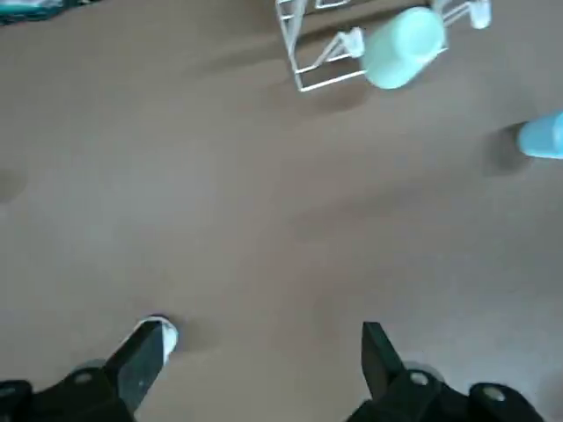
What depth does the camera see point column 405, row 222 at, in centimeters?
Answer: Somewhere near 54.5 cm.
What depth does the camera see point column 218, row 99 at, in centimeters?
Answer: Somewhere near 50.4 cm.
What depth does the camera see point column 418, row 247 at, in centimeters?
Answer: Somewhere near 55.1 cm.
What depth does the camera see point column 264, row 245 at, in centimeters?
Answer: Somewhere near 53.6 cm.
